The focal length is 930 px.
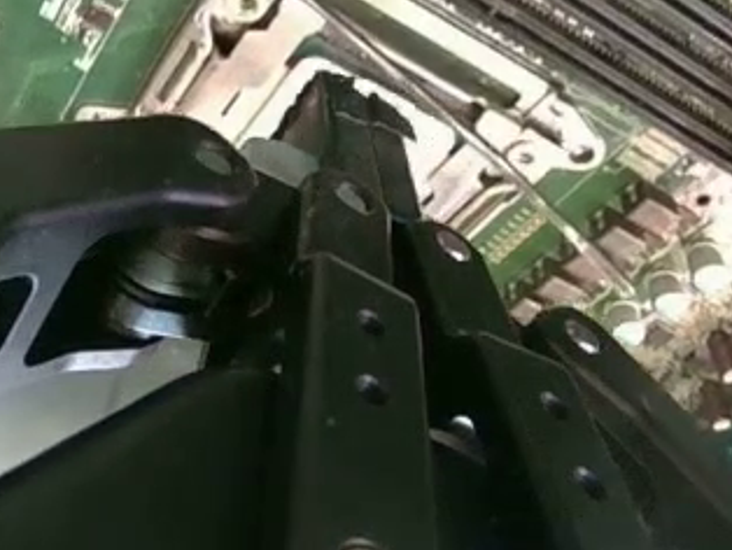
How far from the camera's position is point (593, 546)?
0.078m

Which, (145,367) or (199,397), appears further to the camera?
(145,367)

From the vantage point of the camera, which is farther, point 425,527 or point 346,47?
point 346,47

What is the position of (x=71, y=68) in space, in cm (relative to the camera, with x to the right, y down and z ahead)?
(-6.5, -4.5, 19.5)

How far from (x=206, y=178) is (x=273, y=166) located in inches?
0.83

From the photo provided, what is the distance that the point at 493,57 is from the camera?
0.619 feet

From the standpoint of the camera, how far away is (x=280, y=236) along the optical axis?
0.112 m

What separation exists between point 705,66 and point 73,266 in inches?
5.50

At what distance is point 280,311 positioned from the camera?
0.319 ft

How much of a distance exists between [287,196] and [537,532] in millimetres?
54

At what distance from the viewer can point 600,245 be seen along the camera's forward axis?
0.729 ft

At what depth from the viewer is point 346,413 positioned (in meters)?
0.079

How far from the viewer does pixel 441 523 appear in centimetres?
8.4

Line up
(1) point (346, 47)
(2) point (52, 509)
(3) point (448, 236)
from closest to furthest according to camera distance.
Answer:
(2) point (52, 509)
(3) point (448, 236)
(1) point (346, 47)

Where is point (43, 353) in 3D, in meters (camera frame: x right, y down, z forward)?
(-0.035, 0.008, 0.098)

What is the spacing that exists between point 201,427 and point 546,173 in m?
0.148

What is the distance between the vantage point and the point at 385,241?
115 mm

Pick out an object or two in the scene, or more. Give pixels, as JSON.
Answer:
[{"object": "thin wire lever", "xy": [458, 122]}]
